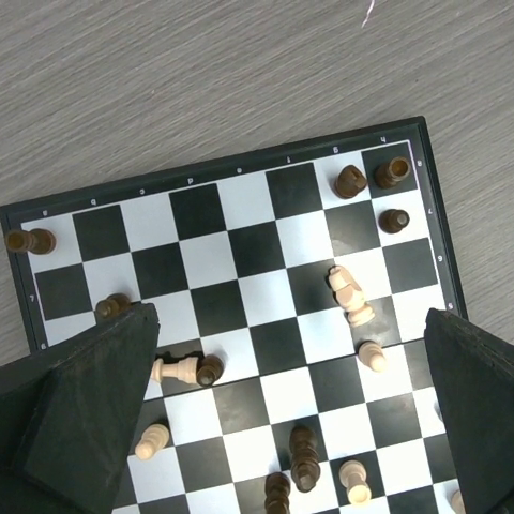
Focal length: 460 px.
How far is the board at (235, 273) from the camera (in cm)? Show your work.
True size ≈ 20.4 cm
Endpoints: (211, 160), (277, 470)
Apparent size = sqrt((277 - 211)^2 + (470 - 160)^2) = 317 px
Distance from the camera = focal length * true size / apparent size = 460 * 20.4 / 317 = 29.6 cm
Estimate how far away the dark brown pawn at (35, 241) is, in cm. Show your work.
True size ≈ 2.9 cm
Endpoints: (5, 241), (55, 241)
Apparent size = 55 - 5 = 50 px
Distance from the camera = focal length * true size / apparent size = 460 * 2.9 / 50 = 26.7 cm
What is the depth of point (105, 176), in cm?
31.1
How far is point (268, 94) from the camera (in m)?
0.314
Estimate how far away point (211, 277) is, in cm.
29.7
